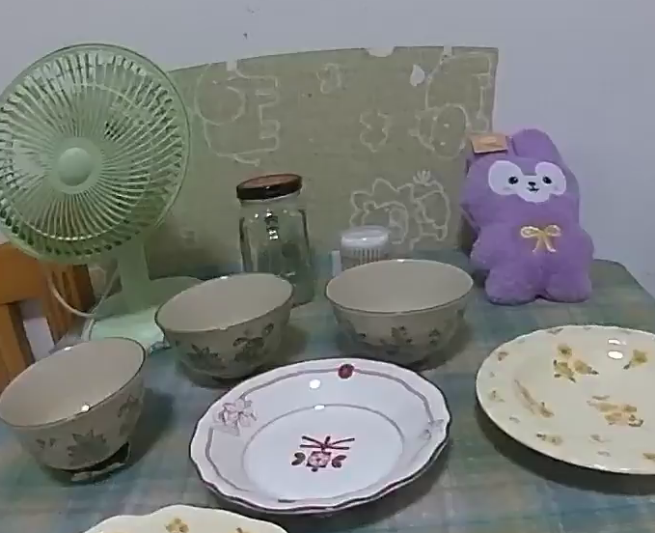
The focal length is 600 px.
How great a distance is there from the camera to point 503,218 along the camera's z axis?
0.631 meters

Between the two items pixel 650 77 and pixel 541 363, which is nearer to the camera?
pixel 541 363

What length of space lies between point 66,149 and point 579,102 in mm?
582

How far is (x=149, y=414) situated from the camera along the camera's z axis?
19.32 inches

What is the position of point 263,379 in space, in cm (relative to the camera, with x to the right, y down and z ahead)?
(-5.0, 8.5, 45.6)

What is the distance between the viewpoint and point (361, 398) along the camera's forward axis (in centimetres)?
44.7

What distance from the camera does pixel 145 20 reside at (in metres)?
0.707

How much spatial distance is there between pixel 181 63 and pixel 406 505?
2.003ft

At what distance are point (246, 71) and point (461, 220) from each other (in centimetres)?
33.8

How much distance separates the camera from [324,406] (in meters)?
0.452

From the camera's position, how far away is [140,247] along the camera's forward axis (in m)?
0.668

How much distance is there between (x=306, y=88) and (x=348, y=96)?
0.053 metres

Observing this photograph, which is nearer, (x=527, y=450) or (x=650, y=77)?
(x=527, y=450)

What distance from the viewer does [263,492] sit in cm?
35.5

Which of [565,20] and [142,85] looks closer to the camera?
[142,85]

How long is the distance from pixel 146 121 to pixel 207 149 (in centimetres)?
23.1

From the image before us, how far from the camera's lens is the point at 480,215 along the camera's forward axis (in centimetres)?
65.7

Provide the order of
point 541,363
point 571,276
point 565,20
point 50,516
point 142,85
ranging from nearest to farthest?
point 50,516 → point 541,363 → point 142,85 → point 571,276 → point 565,20

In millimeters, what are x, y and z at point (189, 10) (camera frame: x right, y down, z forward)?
(-190, -331, 700)

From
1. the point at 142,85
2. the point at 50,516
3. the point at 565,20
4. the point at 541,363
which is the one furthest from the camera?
the point at 565,20

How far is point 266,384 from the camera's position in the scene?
45.4cm

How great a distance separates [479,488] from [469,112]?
499 millimetres

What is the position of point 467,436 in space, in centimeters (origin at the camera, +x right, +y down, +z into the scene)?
(9.9, 12.1, 40.5)
